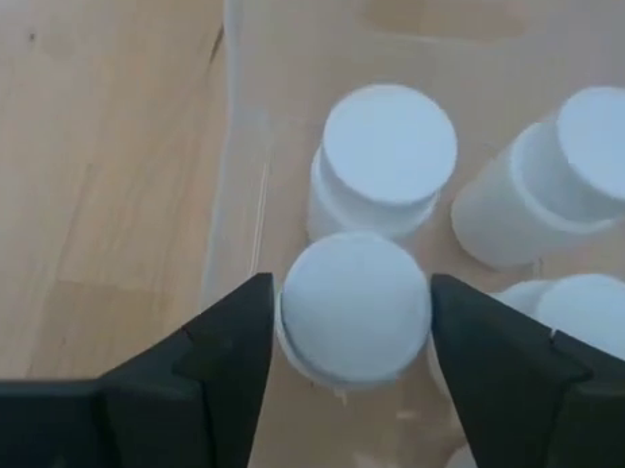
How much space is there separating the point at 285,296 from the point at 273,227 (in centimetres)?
7.8

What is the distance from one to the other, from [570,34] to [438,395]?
18.8 cm

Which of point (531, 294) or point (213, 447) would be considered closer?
point (213, 447)

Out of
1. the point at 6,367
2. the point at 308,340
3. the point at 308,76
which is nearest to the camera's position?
the point at 308,340

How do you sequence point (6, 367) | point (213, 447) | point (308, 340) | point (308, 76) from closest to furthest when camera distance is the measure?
point (213, 447) < point (308, 340) < point (6, 367) < point (308, 76)

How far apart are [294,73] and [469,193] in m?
0.10

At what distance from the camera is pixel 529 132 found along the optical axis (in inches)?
5.13

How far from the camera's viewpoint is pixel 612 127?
0.12 meters

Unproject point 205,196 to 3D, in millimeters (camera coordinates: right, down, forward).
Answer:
(-44, -16, 181)

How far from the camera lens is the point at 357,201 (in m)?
0.11

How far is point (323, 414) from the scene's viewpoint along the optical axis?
157mm

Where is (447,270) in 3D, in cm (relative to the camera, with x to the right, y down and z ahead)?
(5.4, 1.5, 17.6)

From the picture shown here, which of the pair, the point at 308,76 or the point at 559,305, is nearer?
the point at 559,305

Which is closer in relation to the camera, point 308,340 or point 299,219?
point 308,340

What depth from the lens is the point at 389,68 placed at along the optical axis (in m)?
0.20

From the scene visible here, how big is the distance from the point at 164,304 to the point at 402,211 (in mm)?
102

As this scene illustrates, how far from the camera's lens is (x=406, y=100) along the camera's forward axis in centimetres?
11.4

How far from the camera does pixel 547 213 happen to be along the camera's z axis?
12.8 centimetres

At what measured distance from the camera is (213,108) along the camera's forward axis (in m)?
0.19

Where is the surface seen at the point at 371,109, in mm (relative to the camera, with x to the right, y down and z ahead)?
(15, -32, 113)

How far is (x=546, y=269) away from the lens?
0.585ft

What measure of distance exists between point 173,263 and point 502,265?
0.13m

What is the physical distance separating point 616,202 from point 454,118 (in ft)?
0.32
